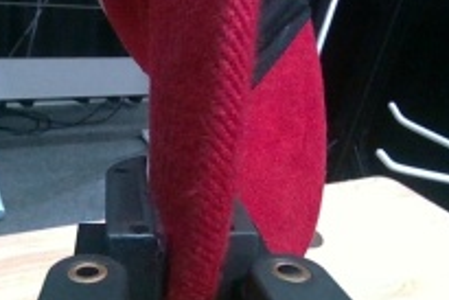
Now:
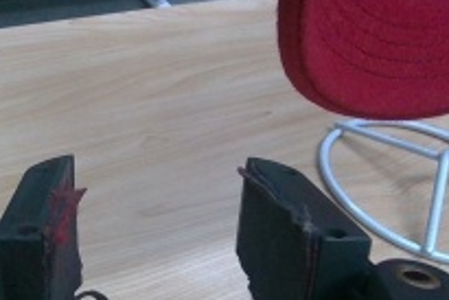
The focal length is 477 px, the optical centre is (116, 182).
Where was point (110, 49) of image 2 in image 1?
hidden
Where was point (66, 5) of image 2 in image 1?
[74, 143]
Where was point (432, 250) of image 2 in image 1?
out of view
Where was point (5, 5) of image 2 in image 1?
[17, 141]
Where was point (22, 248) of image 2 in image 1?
on the gripper
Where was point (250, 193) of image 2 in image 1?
on the gripper
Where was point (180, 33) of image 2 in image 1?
hidden
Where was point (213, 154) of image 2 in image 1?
out of view
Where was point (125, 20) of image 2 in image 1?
hidden
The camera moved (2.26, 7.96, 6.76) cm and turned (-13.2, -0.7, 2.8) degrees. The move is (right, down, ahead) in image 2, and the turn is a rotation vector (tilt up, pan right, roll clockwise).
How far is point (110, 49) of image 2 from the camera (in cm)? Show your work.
In image 1: hidden, so can't triangulate
Depth by eye ≈ 41.7 cm
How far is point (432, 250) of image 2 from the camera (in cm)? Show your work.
In image 1: out of view, so can't triangulate
Depth by eye ≈ 26.6 cm
